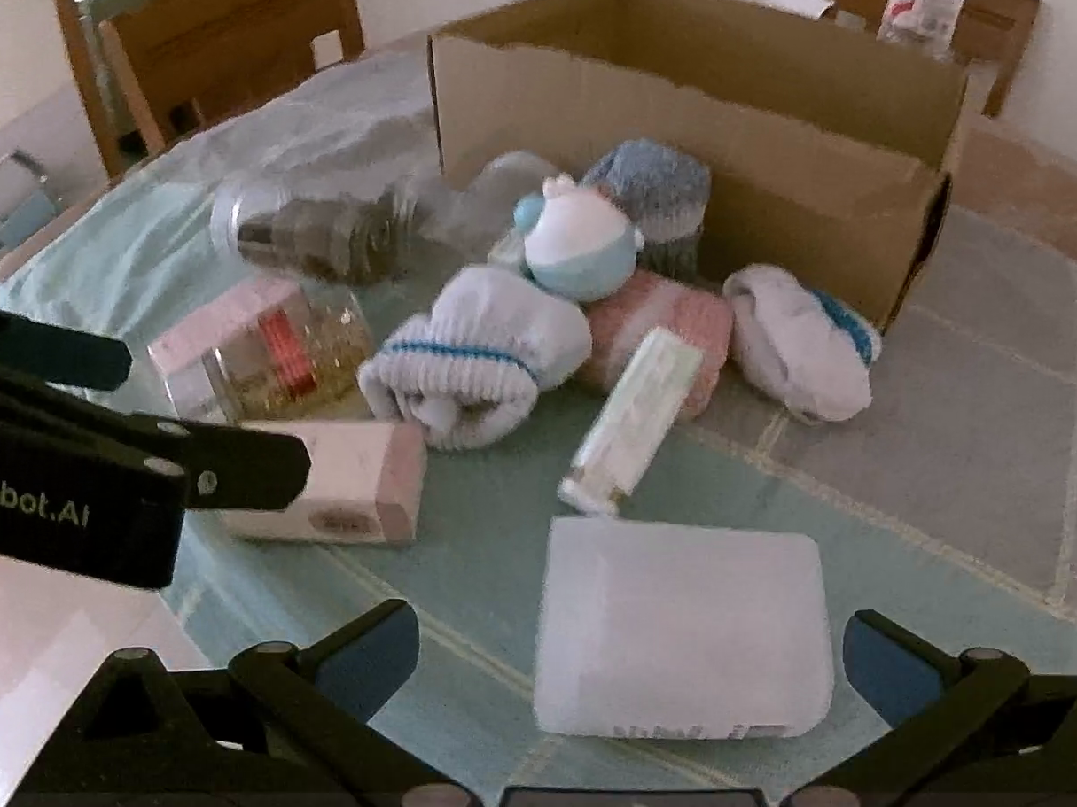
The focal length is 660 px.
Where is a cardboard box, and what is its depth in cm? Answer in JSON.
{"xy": [711, 64], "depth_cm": 44.4}
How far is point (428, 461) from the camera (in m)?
0.255
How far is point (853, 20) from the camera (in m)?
0.970
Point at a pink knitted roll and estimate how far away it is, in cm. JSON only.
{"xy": [647, 304], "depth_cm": 27.0}
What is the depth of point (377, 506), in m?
0.212
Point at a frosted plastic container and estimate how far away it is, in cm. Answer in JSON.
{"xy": [672, 632], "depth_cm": 17.6}
